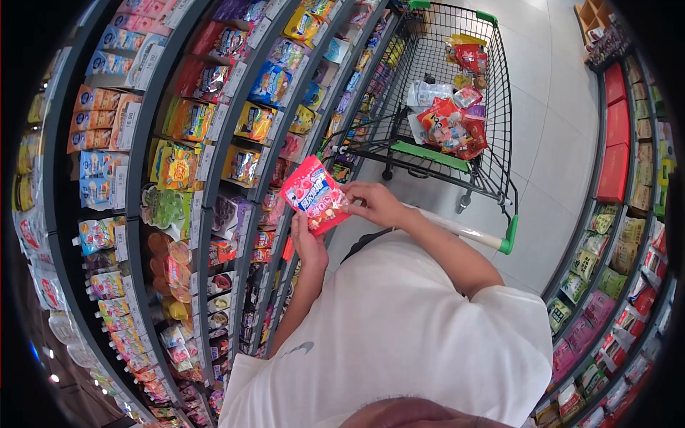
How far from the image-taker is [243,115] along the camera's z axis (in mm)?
595

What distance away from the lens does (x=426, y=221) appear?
416 millimetres

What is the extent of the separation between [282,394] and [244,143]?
804mm

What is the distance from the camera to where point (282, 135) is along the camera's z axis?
0.675m

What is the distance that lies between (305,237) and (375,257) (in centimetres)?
14.9

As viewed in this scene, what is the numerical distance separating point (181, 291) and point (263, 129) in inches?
25.17

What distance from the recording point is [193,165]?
0.469 metres

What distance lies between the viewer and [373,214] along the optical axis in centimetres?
42.2

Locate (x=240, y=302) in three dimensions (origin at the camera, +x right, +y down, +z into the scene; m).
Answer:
(-0.491, 0.375, 0.883)

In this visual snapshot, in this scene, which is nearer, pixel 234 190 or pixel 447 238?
pixel 447 238

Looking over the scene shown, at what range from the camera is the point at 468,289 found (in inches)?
13.81

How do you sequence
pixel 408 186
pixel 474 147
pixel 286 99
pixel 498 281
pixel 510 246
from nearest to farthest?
pixel 498 281 < pixel 510 246 < pixel 286 99 < pixel 474 147 < pixel 408 186

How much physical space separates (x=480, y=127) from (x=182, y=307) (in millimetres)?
1294

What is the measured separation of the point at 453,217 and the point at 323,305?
1133mm

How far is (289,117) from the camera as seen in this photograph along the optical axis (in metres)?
0.658

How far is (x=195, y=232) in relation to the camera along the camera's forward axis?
1.778 feet

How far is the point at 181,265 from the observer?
571 mm

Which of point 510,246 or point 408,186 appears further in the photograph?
point 408,186

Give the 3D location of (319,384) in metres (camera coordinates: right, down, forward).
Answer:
(-0.028, 0.167, 0.178)

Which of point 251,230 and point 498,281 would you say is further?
point 251,230

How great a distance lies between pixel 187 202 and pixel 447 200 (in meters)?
1.323

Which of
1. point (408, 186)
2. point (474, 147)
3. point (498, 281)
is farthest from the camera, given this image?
point (408, 186)

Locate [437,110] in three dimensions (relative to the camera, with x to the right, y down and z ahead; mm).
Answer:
(367, -447, 746)
